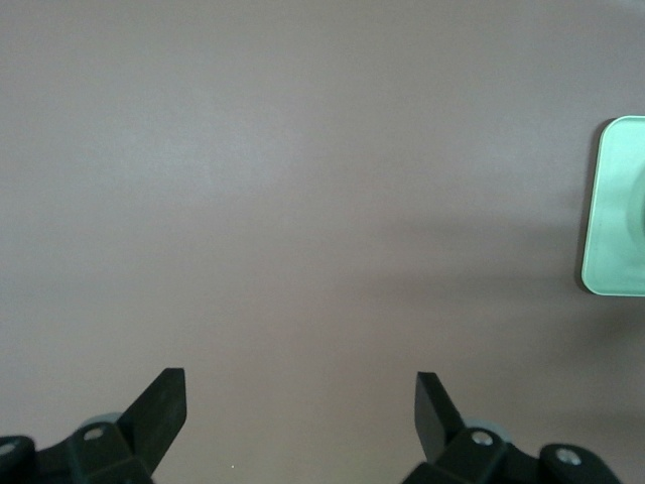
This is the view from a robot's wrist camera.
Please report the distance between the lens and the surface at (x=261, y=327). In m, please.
Maybe 0.625 m.

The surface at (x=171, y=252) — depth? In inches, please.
The depth is 24.1 in.

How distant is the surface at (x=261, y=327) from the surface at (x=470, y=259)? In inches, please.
Roughly 13.5 in.

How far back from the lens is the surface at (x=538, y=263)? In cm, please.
About 60.0 cm.

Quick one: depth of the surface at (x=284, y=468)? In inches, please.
It's roughly 26.0 in from the lens.

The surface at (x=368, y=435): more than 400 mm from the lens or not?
Yes

